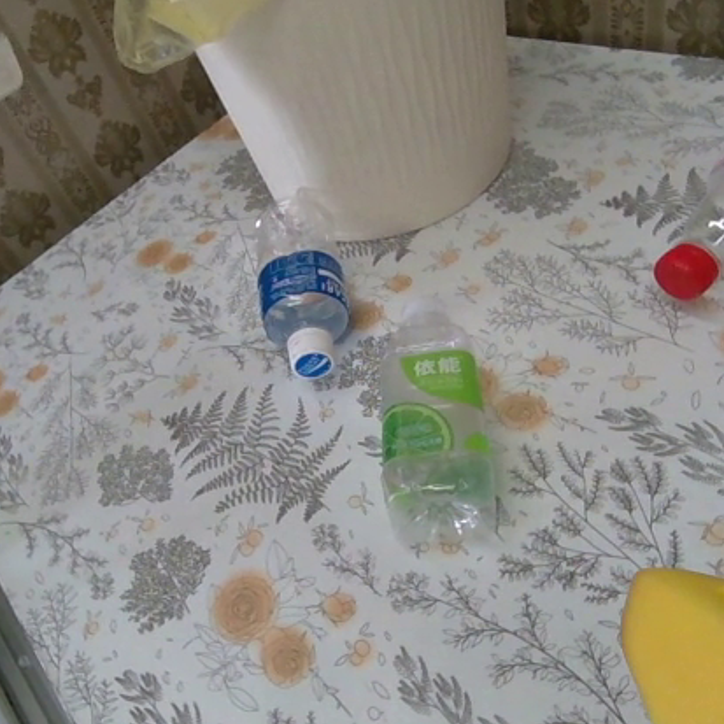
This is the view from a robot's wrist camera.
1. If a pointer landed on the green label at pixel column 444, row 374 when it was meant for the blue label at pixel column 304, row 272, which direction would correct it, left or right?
left
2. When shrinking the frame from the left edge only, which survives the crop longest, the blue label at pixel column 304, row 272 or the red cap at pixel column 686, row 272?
the red cap
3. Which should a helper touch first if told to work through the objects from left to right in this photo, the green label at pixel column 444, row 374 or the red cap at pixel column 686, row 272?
the green label
